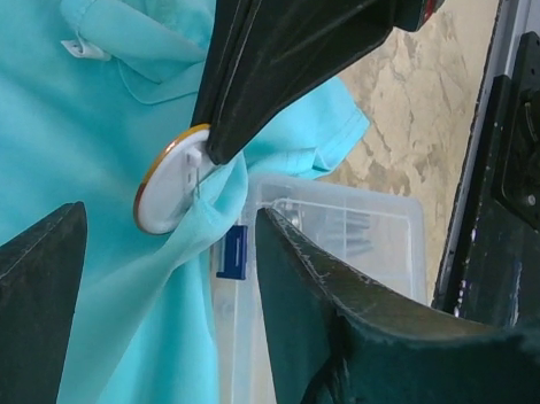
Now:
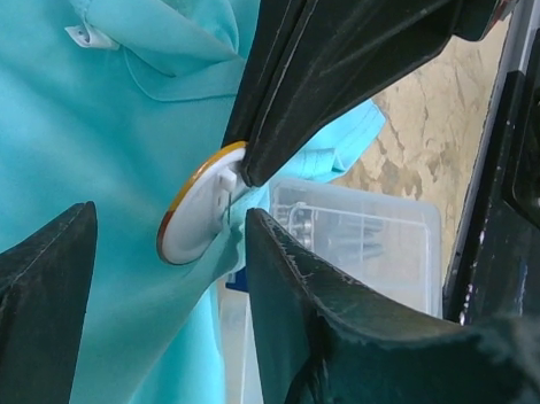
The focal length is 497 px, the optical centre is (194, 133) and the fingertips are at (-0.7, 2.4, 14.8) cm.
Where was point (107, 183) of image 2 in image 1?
[101, 176]
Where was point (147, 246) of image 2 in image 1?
[131, 224]
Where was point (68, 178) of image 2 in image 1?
[66, 173]
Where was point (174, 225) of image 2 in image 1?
[147, 198]
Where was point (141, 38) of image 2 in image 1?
[128, 47]
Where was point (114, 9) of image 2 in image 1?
[103, 23]
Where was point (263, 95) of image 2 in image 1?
[221, 83]
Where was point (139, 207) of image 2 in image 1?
[127, 197]
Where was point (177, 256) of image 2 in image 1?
[154, 226]
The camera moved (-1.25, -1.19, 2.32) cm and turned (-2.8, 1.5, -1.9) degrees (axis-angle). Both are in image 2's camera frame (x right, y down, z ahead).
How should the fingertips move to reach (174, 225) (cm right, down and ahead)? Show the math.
In image 1: (147, 198)
Lens distortion: small
Without the rotation = (147, 198) rotated by (2.8, -1.5, 1.9) degrees = (132, 172)
Disparity in y = 172 - 225 = -53 px
Pixels from centre = 172 - 133 = 39 px
Depth = (focal length * move down - pixels from centre * move ahead) / disparity = (497 * (-1.19) - 39 * 2.32) / (-53) = (-591.43 - 90.48) / (-53) = -681.91 / (-53) = 12.9 cm
Right of the camera = (x - centre x) * depth / focal length = (174 - 194) * 12.9 / 497 = -0.5 cm
Down from the camera = (y - centre y) * depth / focal length = (225 - 133) * 12.9 / 497 = 2.4 cm
From the fingertips = (right, down, depth) - fingertips = (-0.5, 2.4, 12.9) - (-0.7, 2.4, 14.8) = (0.2, 0.0, -1.9) cm
Between the fingers? maybe
